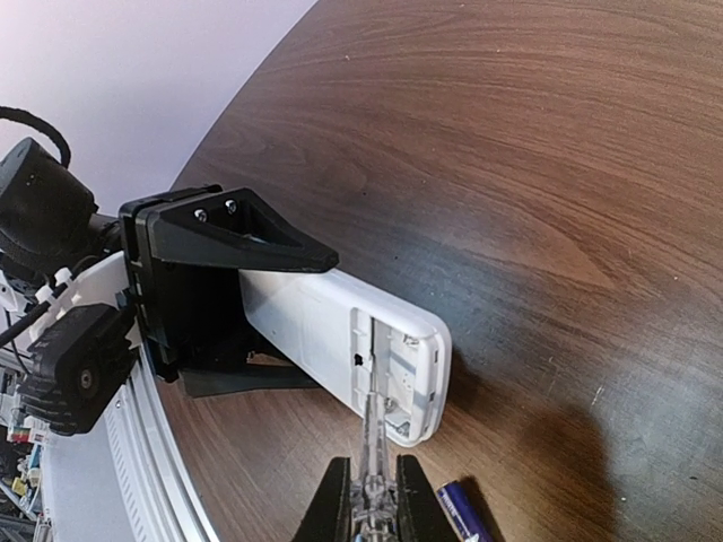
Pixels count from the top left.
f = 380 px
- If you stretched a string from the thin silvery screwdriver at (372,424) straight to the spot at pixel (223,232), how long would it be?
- 9.7 cm
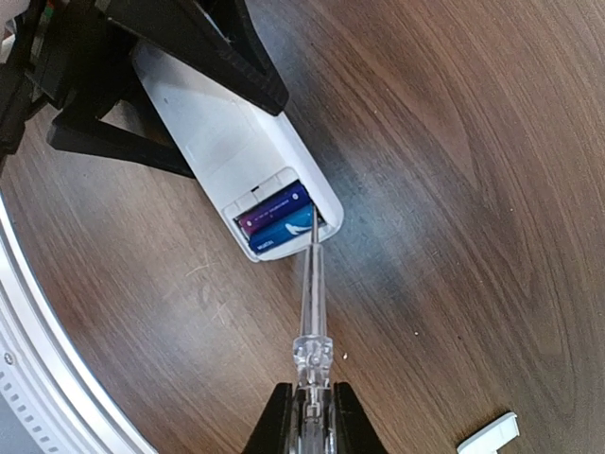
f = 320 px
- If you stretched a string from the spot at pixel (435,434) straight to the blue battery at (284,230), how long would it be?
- 17.2 cm
